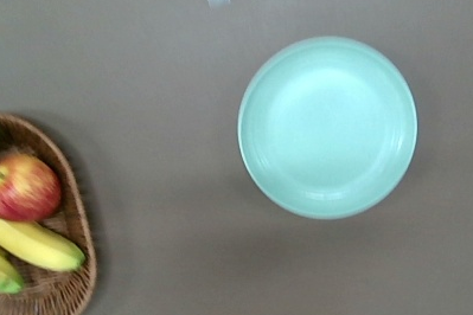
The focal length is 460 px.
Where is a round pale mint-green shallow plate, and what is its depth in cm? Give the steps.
Pixel: (326, 114)
Opposite edges: (327, 37), (327, 218)
Size in the image = 218 − 37 = 181 px
Actual size ≈ 20.1 cm
Depth = focal length × actual size ÷ size in the image = 460 × 20.1 ÷ 181 = 51.1 cm
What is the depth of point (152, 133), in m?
0.536
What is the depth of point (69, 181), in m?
0.520
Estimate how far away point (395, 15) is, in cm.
50.6
